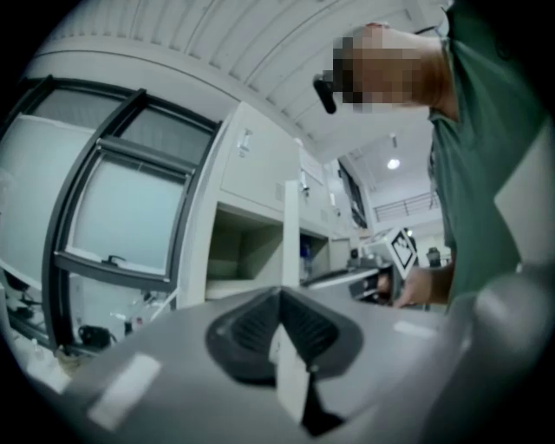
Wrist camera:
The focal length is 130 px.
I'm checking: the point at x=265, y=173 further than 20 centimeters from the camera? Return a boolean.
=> True
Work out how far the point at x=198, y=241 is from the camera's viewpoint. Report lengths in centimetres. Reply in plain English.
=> The point at x=198, y=241 appears at a camera distance of 23.4 centimeters.
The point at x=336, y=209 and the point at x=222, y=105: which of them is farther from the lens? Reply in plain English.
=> Seen from the camera, of the point at x=336, y=209 and the point at x=222, y=105 the further one is the point at x=222, y=105.
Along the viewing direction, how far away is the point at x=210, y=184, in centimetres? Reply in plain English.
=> The point at x=210, y=184 lies at roughly 27.6 centimeters from the camera.
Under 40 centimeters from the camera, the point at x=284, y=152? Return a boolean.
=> False
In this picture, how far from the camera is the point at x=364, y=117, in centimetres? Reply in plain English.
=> From the lens, the point at x=364, y=117 is about 114.4 centimeters away.
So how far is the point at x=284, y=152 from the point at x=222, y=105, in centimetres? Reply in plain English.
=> Taking depth into account, the point at x=284, y=152 and the point at x=222, y=105 are 108.8 centimeters apart.
